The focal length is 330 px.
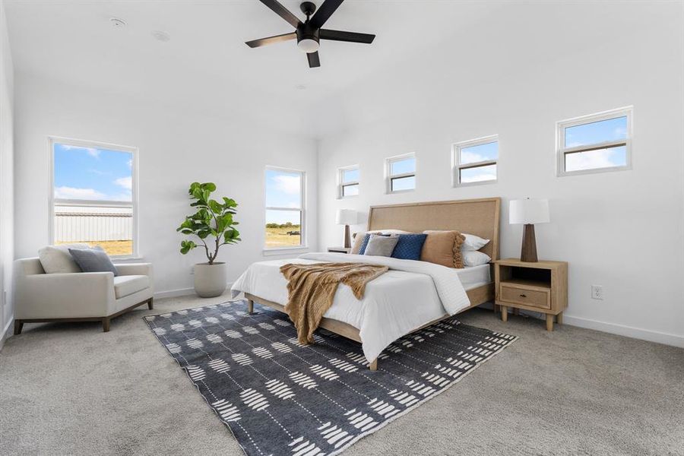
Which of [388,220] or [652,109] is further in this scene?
[388,220]

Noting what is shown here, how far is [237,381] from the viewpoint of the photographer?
2160 mm

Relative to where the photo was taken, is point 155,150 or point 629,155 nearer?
point 629,155

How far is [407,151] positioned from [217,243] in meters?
3.15

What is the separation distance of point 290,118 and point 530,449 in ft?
17.6

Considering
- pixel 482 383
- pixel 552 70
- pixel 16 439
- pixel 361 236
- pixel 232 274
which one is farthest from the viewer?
pixel 232 274

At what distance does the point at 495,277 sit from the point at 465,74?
2.42 meters

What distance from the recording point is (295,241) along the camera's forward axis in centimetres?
630

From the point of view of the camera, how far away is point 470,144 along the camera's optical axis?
4.32 metres

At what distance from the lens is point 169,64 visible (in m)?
3.94

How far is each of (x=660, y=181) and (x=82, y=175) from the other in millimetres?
6322

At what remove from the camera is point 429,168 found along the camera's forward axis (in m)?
4.65

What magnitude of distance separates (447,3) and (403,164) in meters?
2.45

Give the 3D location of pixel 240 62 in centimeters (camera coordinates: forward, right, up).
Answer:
(399, -124, 203)

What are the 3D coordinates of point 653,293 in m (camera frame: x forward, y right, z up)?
(2.89, 2.77, -0.58)

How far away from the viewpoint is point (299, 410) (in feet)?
5.96

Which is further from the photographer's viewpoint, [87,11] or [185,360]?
[87,11]

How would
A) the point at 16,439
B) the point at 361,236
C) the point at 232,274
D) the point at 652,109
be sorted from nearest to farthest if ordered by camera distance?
the point at 16,439 < the point at 652,109 < the point at 361,236 < the point at 232,274

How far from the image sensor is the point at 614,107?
122 inches

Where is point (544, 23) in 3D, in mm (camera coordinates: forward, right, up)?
(3047, 1899, 1920)

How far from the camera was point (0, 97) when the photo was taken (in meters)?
2.76

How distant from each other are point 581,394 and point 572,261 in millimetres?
1801

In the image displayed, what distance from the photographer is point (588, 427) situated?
65.1 inches
